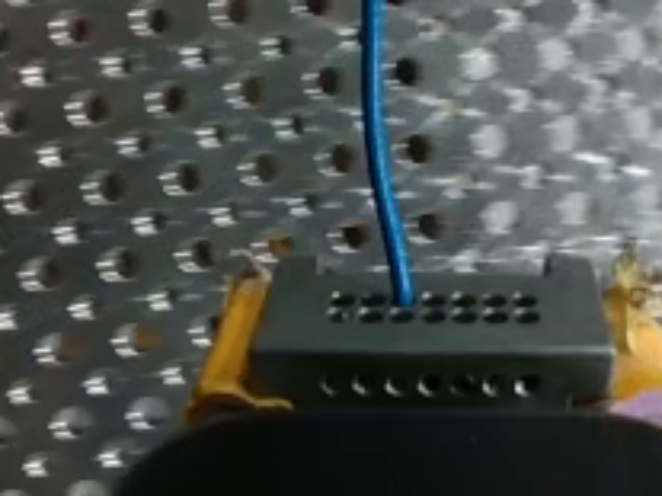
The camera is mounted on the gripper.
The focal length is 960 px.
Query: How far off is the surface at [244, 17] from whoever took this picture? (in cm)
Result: Close to 24.7 cm.
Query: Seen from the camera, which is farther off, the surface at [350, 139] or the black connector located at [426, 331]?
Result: The surface at [350, 139] is further away.
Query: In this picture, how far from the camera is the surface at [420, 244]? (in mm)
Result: Depth: 249 mm.
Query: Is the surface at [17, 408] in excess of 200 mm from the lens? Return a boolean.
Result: true
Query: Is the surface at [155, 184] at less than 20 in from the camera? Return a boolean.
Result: true
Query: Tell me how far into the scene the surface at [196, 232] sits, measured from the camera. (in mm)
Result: Somewhere near 253 mm.
